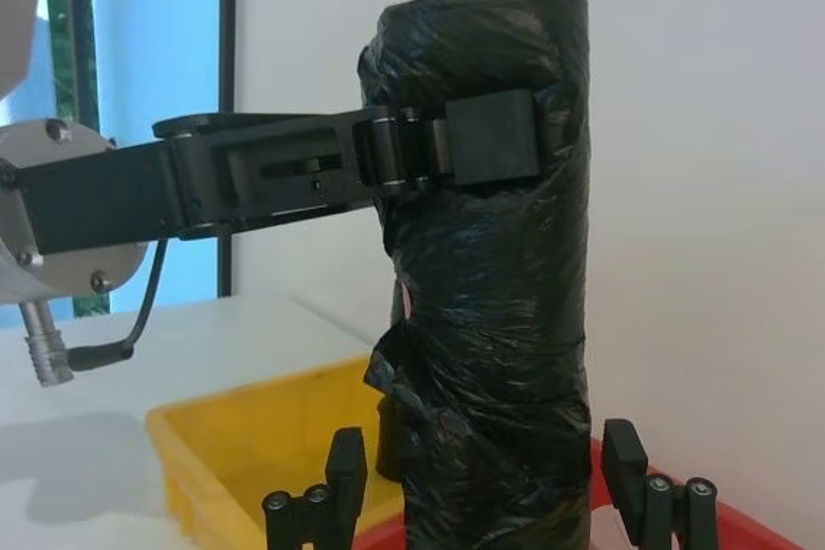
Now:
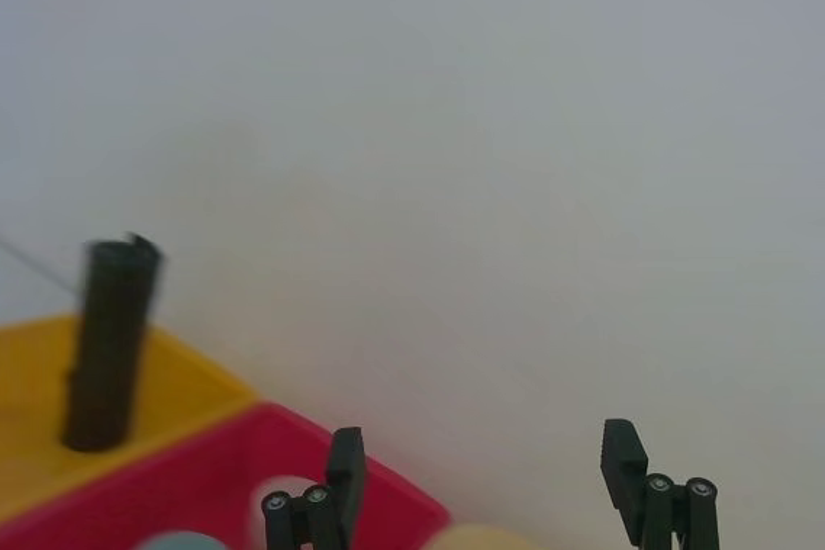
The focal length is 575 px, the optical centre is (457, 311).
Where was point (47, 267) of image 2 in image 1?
[353, 326]
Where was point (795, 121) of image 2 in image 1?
out of view
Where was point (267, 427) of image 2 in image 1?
hidden
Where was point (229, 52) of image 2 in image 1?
hidden
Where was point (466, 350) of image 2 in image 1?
[812, 368]
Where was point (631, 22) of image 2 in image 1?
out of view
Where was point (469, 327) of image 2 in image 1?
[813, 340]
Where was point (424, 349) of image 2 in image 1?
[753, 371]
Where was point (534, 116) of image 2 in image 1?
out of view
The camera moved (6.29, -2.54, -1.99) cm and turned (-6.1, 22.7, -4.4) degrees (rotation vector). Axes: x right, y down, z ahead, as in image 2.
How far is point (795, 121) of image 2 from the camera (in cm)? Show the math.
Match in image 1: out of view, so can't triangulate
Estimated depth ≈ 34.6 cm
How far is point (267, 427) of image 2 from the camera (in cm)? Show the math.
Match in image 1: hidden, so can't triangulate
Estimated depth ≈ 44.9 cm
